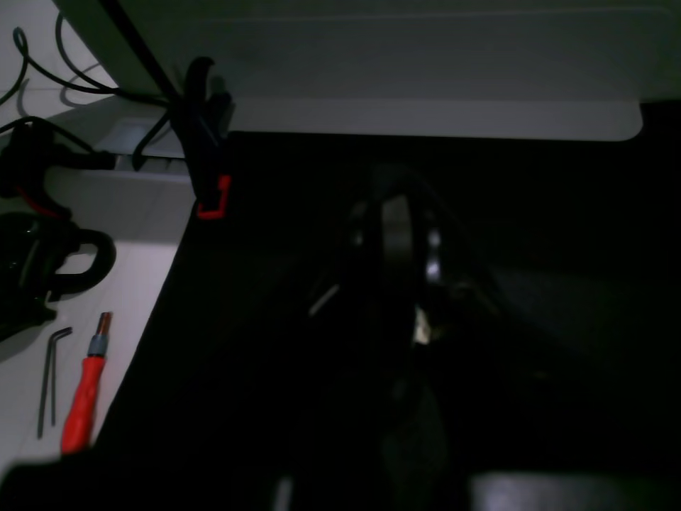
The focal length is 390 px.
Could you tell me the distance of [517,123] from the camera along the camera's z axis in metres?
0.403

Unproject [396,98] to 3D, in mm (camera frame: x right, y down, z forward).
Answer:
(69, -188, 458)

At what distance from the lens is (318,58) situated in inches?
17.20

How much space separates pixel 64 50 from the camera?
0.686m

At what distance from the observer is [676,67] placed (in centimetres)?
33.9

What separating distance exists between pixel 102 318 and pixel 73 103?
38.0 cm

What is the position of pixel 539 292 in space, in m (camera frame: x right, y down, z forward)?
(0.168, 0.031, 0.306)

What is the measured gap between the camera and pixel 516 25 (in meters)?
0.348

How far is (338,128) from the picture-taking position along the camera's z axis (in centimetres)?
45.8

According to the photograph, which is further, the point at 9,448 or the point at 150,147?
the point at 150,147

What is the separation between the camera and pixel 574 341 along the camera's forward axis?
0.280 metres

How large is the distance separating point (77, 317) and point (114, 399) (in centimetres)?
10.8

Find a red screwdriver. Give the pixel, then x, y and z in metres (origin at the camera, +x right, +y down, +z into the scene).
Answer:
[84, 404], at (-0.208, 0.122, 0.342)

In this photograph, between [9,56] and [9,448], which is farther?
[9,56]

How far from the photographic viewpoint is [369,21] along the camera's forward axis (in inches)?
15.09

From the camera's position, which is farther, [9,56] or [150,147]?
[9,56]

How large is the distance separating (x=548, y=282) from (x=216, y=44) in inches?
16.96

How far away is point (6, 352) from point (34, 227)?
0.406 ft

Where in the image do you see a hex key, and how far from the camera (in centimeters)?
[47, 382], 37.7 centimeters
